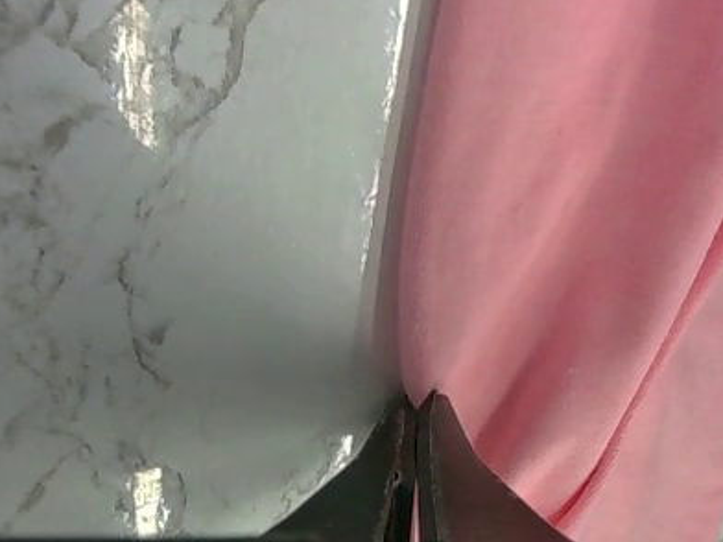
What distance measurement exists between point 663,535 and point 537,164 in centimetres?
16.9

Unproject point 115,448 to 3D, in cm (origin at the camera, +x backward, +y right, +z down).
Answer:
(-11.8, -3.9, 2.9)

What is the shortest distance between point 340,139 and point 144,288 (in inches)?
1.48

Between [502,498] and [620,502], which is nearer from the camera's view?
[502,498]

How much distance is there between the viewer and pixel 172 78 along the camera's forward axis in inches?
3.93

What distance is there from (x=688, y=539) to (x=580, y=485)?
104 mm

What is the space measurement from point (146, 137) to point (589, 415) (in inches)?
4.66

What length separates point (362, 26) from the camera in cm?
11.1

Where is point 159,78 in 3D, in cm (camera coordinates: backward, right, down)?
(-9.9, -2.6, -2.5)

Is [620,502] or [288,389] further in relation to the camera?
[620,502]

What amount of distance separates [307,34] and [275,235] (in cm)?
3.1

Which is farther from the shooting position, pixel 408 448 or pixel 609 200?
pixel 609 200

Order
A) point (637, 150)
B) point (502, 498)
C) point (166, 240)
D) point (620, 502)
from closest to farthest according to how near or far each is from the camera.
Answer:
point (502, 498), point (166, 240), point (637, 150), point (620, 502)

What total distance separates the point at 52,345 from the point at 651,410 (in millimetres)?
162

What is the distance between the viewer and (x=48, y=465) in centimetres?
11.2

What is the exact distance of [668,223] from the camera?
6.28 inches

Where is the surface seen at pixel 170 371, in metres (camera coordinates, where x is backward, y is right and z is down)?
(-0.117, -0.030, 0.016)

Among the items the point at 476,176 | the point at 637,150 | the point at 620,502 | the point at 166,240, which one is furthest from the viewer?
the point at 620,502

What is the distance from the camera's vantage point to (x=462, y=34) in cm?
11.8

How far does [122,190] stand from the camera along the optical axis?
0.102 m

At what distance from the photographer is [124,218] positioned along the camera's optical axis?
4.09 inches

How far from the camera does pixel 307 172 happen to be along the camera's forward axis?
11.6 cm

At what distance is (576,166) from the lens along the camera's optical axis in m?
0.146
